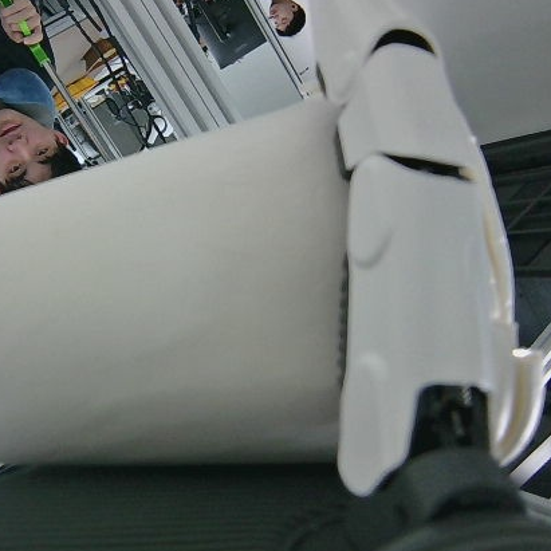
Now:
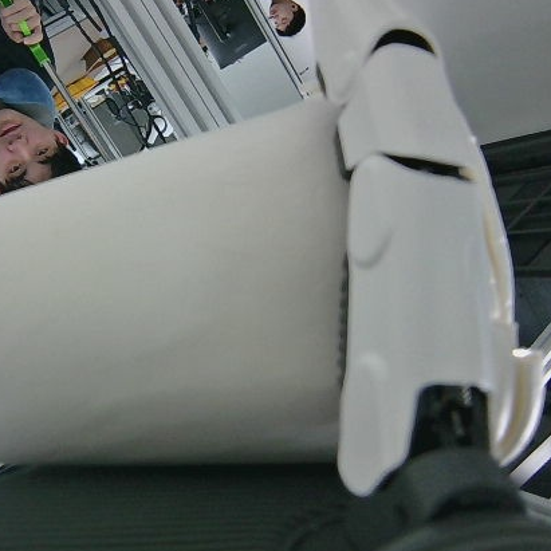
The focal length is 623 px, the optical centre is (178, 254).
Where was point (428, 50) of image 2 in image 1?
on the gripper
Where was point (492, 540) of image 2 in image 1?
on the gripper
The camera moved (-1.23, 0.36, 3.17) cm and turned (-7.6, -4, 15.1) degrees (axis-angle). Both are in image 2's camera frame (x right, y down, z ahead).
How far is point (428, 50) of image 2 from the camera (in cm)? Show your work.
Same point in image 1: it moves with the camera, so can't triangulate
Estimated depth: about 10.0 cm
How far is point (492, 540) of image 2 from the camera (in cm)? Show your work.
Same point in image 1: it moves with the camera, so can't triangulate
Estimated depth: about 7.5 cm
